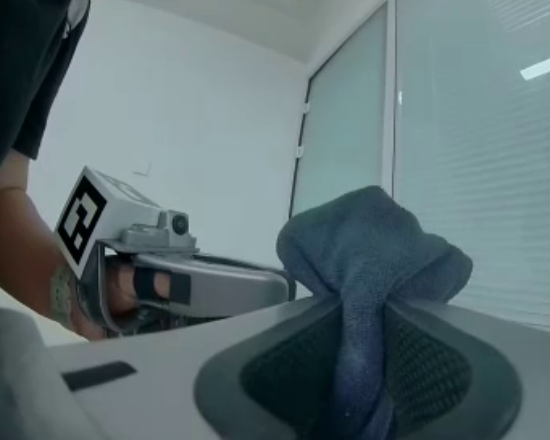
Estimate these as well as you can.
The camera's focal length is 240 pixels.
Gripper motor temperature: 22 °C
Q: What's the as-the-crow-flies distance from the cloth @ (368, 242) to the spot at pixel (526, 223), in mm?
A: I get 474 mm.
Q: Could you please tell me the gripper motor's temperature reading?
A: It is 22 °C.
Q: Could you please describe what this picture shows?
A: A dark blue-grey cloth is bunched up at the front of a grey gripper, while a person at the left holds another grey device in a room with a white wall and frosted glass panels.
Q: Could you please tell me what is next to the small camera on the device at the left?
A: A white cube with a black-and-white marker is next to the small camera.
Q: How much distance separates the camera from the spot at pixel (176, 89), in mm?
A: The spot at pixel (176, 89) sits about 1406 mm away.
